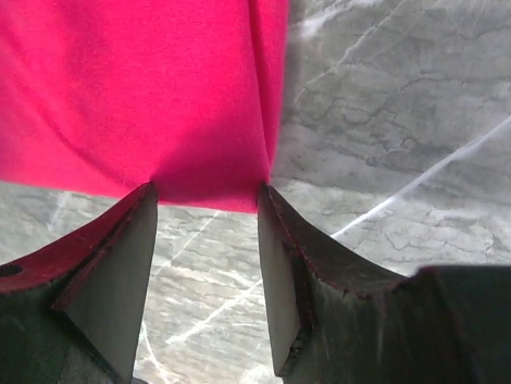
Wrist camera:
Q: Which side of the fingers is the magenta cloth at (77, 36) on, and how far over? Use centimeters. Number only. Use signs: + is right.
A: -3.9
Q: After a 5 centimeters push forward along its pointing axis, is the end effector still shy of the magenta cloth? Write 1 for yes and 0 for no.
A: 0
